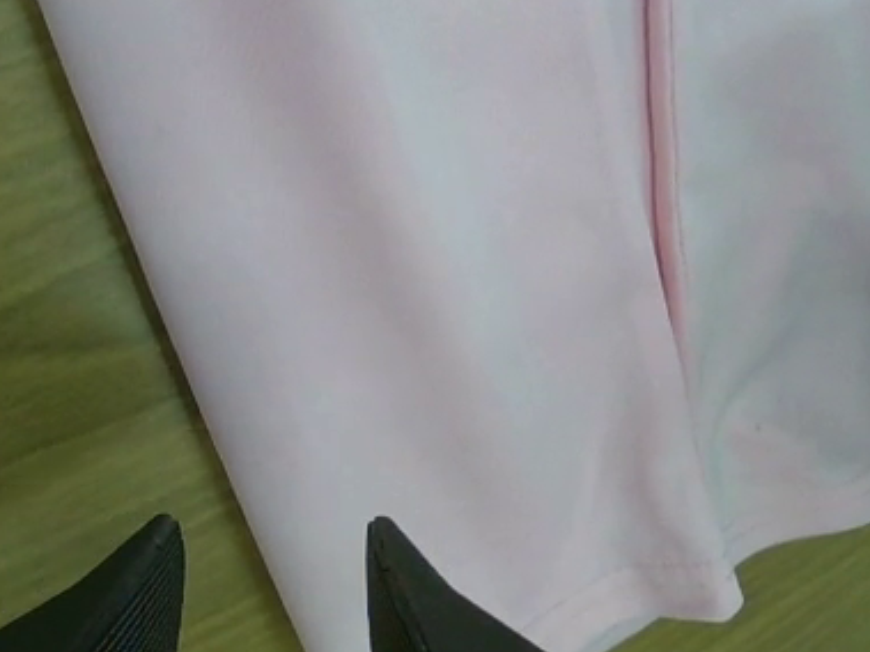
Quick one: depth of the pink cloth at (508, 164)? Reply in plain English.
Looks like 202 millimetres.
What lateral offset do the fingertips have to make up to be aligned with the pink cloth? Reply in plain English.
Best guess: 52 millimetres to the right.
